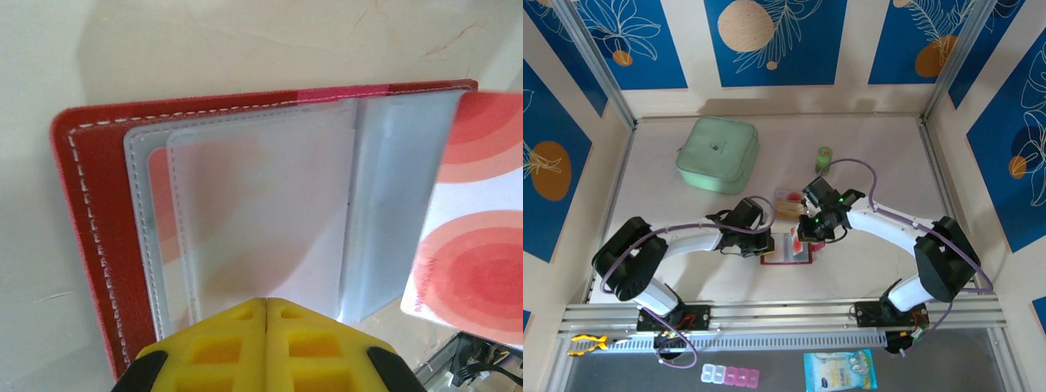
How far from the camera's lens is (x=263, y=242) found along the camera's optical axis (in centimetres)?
9.3

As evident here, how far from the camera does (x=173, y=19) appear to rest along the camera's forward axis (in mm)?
66

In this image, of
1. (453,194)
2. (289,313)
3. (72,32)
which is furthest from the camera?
(453,194)

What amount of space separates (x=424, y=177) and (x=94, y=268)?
123 millimetres

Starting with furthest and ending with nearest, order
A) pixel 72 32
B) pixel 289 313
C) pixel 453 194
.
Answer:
pixel 453 194 > pixel 289 313 > pixel 72 32

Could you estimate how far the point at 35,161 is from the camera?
61mm

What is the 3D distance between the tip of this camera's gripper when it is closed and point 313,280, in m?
0.03

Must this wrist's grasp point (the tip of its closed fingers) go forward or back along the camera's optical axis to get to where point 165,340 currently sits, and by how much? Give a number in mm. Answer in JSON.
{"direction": "back", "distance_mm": 25}

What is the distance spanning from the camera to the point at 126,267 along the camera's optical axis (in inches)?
2.87

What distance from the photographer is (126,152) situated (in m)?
0.07

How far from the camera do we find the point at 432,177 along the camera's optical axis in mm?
135

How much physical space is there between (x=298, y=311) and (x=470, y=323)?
81 millimetres

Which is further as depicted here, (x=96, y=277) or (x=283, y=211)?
(x=283, y=211)

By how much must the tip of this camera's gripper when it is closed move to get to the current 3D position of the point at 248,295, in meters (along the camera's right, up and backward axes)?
(-0.005, 0.005, -0.003)

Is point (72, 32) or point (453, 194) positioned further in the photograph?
point (453, 194)

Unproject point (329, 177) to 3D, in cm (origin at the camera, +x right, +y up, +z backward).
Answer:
(2.1, 0.6, -10.1)

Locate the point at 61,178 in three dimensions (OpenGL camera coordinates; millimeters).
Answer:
(-38, 3, -61)

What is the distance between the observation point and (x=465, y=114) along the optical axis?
0.386 feet

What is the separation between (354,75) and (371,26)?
0.01 m

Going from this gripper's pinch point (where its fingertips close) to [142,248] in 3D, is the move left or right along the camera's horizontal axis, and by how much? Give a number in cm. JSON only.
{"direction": "left", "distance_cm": 2.9}

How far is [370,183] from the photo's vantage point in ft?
0.37

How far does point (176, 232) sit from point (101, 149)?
2.5cm

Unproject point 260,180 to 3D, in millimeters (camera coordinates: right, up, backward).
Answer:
(0, 4, -86)

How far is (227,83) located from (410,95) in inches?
2.68

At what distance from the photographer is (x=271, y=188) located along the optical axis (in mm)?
89

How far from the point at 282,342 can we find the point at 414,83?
0.10 metres

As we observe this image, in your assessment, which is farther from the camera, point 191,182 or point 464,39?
point 464,39
